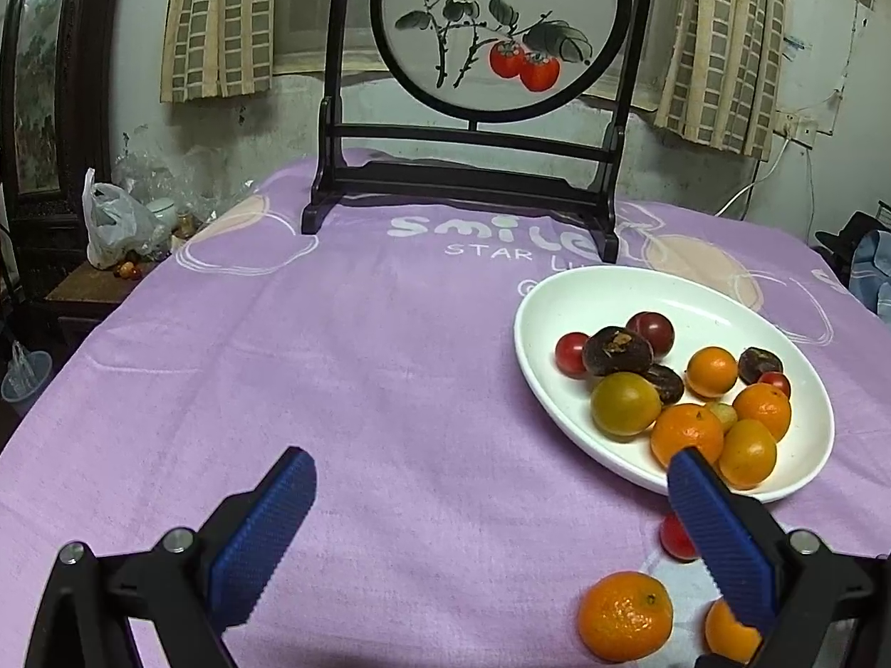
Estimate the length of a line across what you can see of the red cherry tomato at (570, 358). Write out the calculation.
True span ≈ 2.9 cm
Edges: (569, 376), (572, 332)
Span in pixels = √((572 - 569)² + (376 - 332)²) = 44 px
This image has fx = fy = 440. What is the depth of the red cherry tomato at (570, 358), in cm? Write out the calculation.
Distance from the camera = focal length · true span / span in pixels = 440 · 2.9 / 44 = 29.0 cm
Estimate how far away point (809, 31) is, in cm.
81.1
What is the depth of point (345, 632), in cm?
14.5
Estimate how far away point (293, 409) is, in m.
0.24
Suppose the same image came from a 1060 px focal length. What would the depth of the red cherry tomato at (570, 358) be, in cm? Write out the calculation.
Distance from the camera = focal length · true span / span in pixels = 1060 · 2.9 / 44 = 69.9 cm
